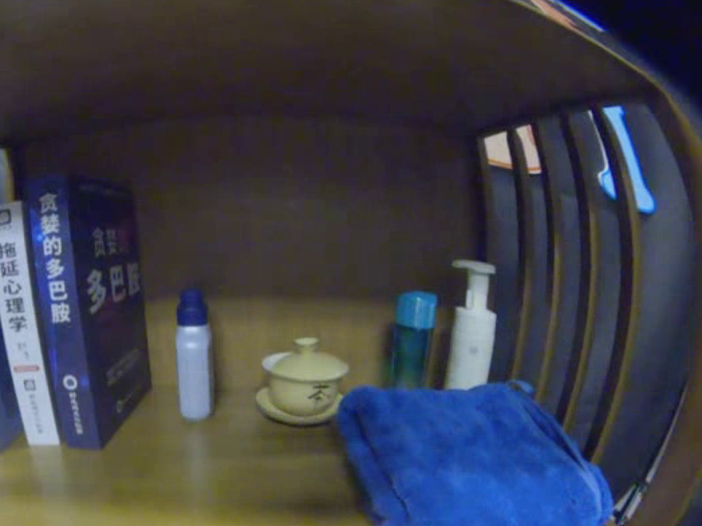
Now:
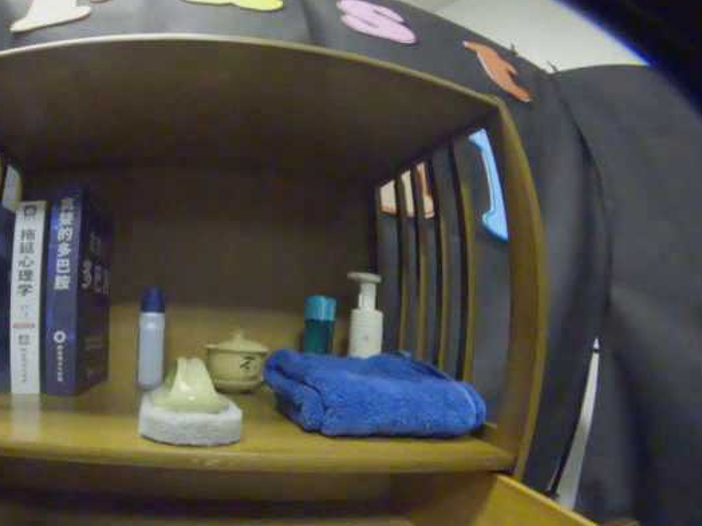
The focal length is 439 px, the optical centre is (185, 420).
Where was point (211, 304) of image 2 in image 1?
[272, 294]
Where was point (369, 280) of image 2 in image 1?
[479, 271]
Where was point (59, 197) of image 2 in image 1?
[37, 194]
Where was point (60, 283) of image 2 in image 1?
[59, 313]
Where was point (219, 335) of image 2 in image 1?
[284, 337]
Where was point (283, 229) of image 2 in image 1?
[361, 191]
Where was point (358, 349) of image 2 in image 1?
[461, 369]
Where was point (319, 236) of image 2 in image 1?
[408, 196]
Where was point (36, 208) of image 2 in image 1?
[11, 213]
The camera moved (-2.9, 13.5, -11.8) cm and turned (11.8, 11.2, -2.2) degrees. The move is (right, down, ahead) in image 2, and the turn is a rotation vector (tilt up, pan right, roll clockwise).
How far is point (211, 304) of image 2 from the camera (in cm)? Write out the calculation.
Match in image 1: (272, 294)
Lens distortion: too large to triangulate
Estimated depth ≈ 61.3 cm
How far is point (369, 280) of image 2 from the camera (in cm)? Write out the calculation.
Match in image 1: (479, 271)
Lens distortion: too large to triangulate
Estimated depth ≈ 51.4 cm
